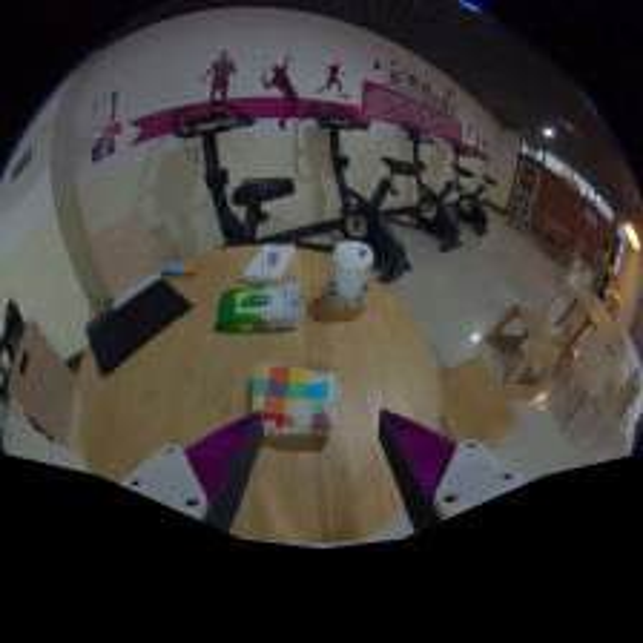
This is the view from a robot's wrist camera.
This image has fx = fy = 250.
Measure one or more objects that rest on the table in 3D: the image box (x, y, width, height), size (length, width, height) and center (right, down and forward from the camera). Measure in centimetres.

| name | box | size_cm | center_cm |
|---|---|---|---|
| green wet wipes pack | [215, 281, 89, 52] | [19.8, 11.1, 4.9] | [-14.4, -2.9, 57.4] |

